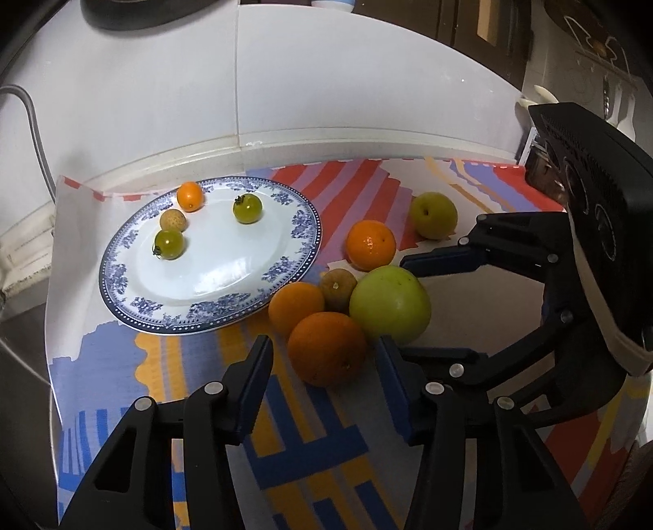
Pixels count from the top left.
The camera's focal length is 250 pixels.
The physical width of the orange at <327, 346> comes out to 40mm.
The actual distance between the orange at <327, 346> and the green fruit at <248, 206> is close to 159mm.
